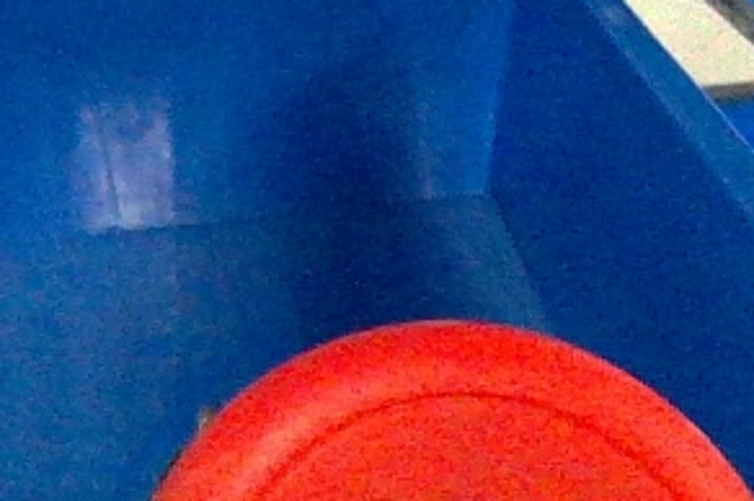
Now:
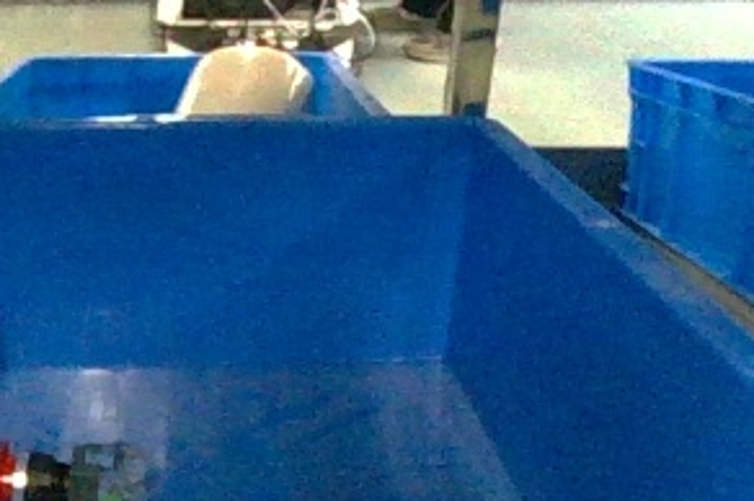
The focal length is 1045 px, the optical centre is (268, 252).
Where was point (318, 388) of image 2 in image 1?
[347, 242]
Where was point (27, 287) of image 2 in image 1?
[4, 155]
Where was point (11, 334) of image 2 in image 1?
out of view
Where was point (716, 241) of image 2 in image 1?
out of view
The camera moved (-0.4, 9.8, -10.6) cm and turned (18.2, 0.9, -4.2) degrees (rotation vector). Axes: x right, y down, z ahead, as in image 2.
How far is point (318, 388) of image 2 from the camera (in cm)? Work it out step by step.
Same point in image 1: (347, 242)
Lens distortion: small
Without the rotation = (347, 242) rotated by (-18.2, -0.9, 4.2) degrees = (322, 590)
Disparity in y = 590 - 388 = 202 px
Pixels from centre = 590 - 252 = 338 px
Depth = (focal length * move down - pixels from centre * move ahead) / disparity = (1045 * 9.8 - 338 * (-10.6)) / 202 = (10241 - (-3582.8)) / 202 = 13823.8 / 202 = 68.4 cm
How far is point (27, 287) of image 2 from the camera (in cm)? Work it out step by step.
Same point in image 1: (4, 155)
Lens distortion: small
Without the rotation = (4, 155) rotated by (-18.2, -0.9, 4.2) degrees = (-23, 471)
Disparity in y = 471 - 287 = 184 px
Pixels from centre = 471 - 252 = 219 px
Depth = (focal length * move down - pixels from centre * move ahead) / disparity = (1045 * 9.8 - 219 * (-10.6)) / 184 = (10241 - (-2321.4)) / 184 = 12562.4 / 184 = 68.3 cm
